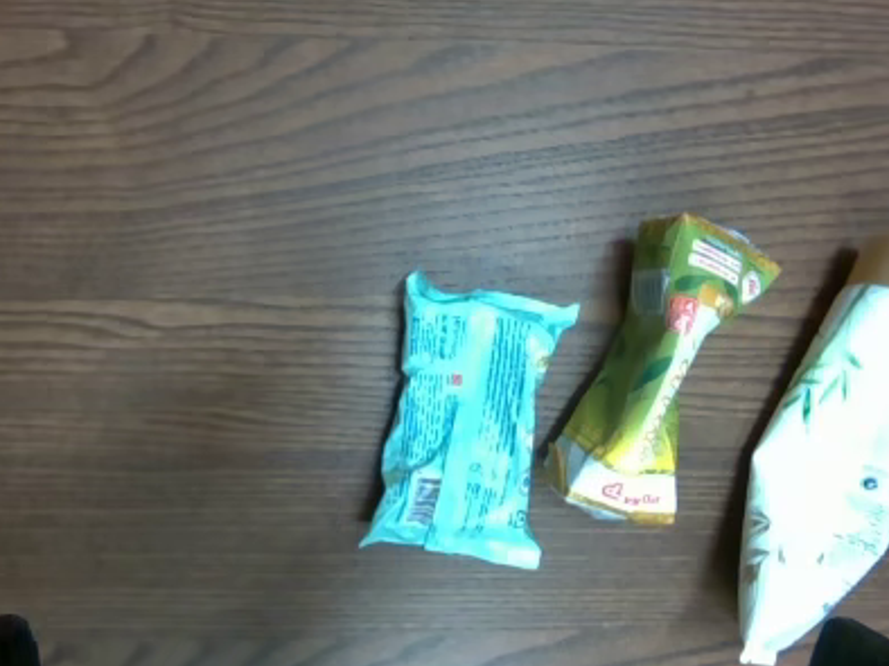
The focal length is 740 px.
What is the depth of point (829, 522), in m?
0.332
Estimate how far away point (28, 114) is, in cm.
33.5
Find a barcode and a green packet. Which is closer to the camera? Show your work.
Barcode: pixel (425, 491), depth ≈ 33.0 cm
Green packet: pixel (702, 272), depth ≈ 29.6 cm
Depths: 29.6 < 33.0
Closer: green packet
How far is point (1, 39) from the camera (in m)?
0.333
